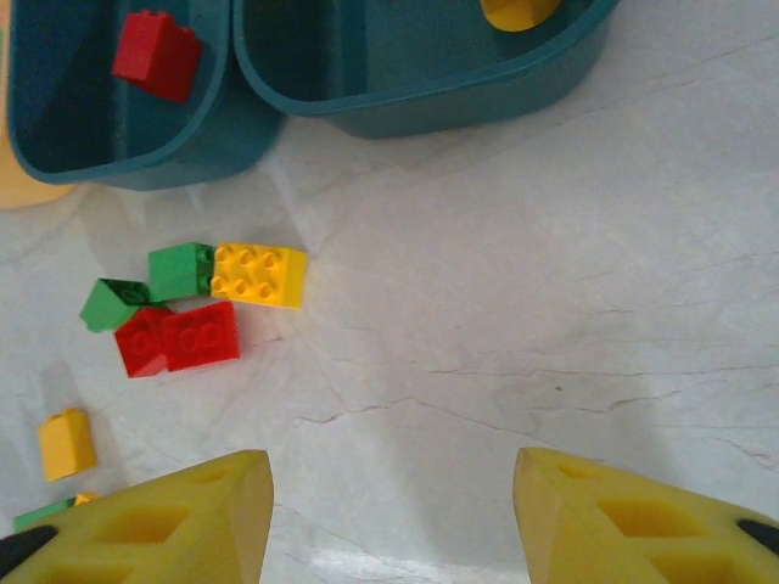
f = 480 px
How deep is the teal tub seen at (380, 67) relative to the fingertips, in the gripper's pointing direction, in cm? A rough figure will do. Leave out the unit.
21
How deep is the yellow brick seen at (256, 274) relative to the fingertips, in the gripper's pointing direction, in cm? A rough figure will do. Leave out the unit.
17
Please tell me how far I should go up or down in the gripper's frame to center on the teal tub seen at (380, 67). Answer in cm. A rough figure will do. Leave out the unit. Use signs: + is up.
7
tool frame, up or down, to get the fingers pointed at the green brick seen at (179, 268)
down
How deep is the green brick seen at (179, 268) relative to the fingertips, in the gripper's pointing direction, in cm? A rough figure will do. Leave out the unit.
19
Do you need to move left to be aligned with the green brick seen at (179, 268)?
yes
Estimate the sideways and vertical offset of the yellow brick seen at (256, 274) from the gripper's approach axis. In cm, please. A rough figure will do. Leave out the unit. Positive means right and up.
(-7, -3)
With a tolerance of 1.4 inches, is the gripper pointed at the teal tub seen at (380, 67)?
no
